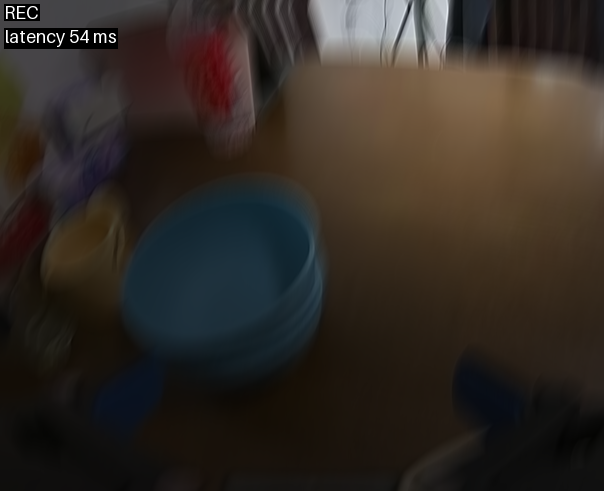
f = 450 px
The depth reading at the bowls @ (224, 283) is thirty-nine centimetres.
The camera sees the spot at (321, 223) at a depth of forty-seven centimetres.
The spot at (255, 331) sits twenty-eight centimetres from the camera.
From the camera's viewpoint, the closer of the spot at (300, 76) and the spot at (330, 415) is the spot at (330, 415).
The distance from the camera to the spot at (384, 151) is fifty-three centimetres.
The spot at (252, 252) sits thirty-nine centimetres from the camera.
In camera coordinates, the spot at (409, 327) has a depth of thirty-seven centimetres.
